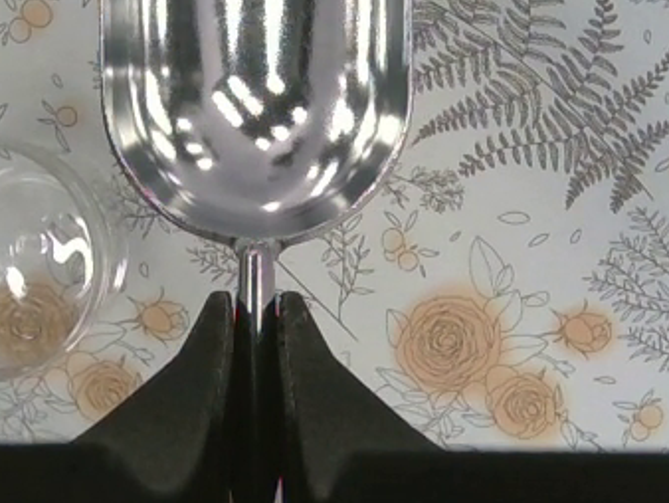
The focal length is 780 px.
Point [462, 216] sits deeper in the scene than point [248, 179], by 20 centimeters.
The camera depth at point [299, 161] is 12 centimeters.
Looking through the camera, point [50, 408] is about 32 centimeters away.
The depth of point [626, 432] is 33 centimeters.
In camera coordinates, point [553, 60] has a depth of 31 centimeters.
Point [278, 70] appears at a camera distance of 12 centimeters.
